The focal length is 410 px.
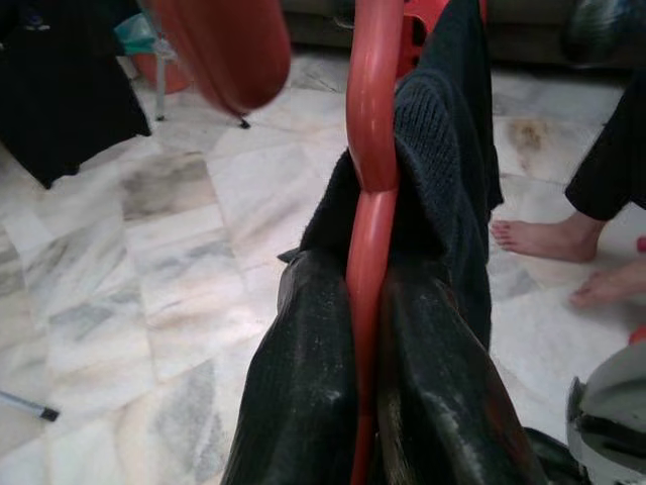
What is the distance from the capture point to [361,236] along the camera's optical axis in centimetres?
7.7

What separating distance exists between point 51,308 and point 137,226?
0.323 meters

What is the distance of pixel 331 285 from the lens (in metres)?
0.072

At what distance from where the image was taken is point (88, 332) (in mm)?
1051

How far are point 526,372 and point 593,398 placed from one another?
417 millimetres

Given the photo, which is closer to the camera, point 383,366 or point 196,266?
point 383,366

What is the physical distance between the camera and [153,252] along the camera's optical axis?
3.883 feet

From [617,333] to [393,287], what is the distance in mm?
1006

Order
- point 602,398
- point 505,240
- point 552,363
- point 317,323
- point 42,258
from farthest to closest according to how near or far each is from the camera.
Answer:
point 42,258
point 505,240
point 552,363
point 602,398
point 317,323

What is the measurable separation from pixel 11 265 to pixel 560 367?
1.535 meters

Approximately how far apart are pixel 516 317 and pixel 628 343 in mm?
218

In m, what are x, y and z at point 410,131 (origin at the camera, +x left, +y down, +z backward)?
(-0.019, -0.025, -0.094)

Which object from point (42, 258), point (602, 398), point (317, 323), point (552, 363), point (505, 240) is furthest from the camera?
point (42, 258)

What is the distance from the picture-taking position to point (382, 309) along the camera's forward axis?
0.072 meters

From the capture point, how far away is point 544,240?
969 mm

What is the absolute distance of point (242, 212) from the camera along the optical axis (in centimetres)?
121.9

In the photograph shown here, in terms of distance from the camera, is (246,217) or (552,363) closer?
(552,363)

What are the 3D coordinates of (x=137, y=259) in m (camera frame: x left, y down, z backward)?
(0.554, 0.057, -1.175)

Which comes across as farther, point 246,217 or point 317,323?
point 246,217

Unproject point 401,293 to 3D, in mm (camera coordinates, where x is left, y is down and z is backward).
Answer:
(-12, 9, -69)

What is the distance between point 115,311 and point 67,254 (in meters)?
0.322

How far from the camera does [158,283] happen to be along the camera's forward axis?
110.9 cm

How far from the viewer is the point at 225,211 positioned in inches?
48.56
